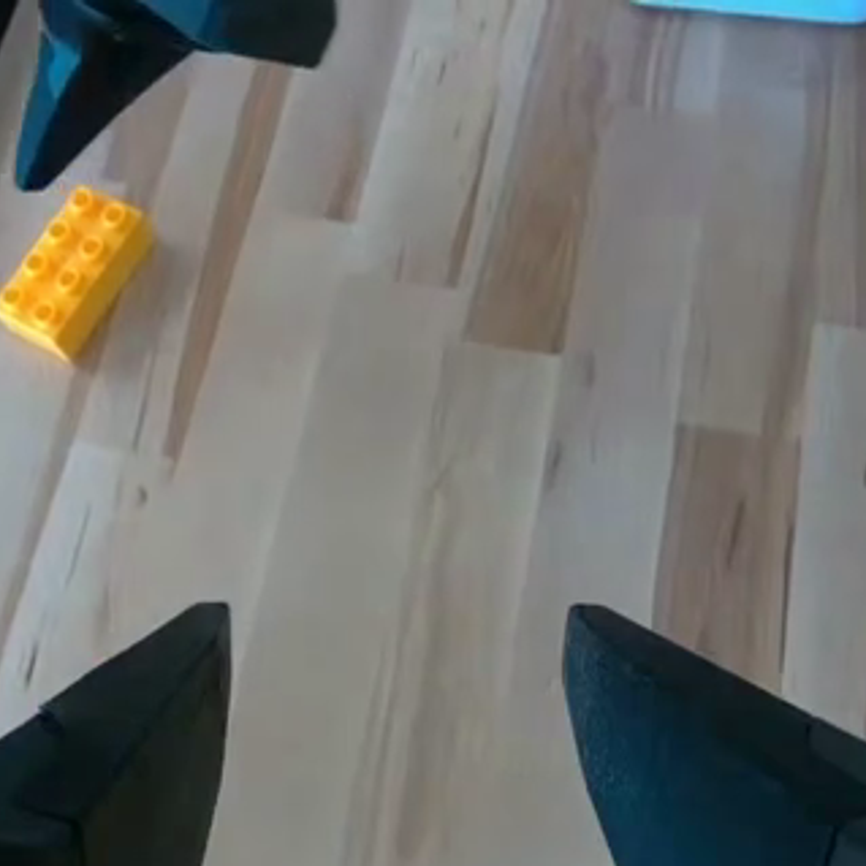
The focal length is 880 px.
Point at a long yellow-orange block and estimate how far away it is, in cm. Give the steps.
Pixel: (93, 245)
Edges: (29, 339), (122, 201)
Apparent span = sqrt((122 - 29)**2 + (339 - 201)**2) = 166 px
Physical span ~ 6.6 cm
Distance = focal length * physical span / apparent span = 880 * 6.6 / 166 = 35.0 cm
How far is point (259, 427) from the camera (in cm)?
33.4
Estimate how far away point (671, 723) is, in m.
0.081
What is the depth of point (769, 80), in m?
0.357
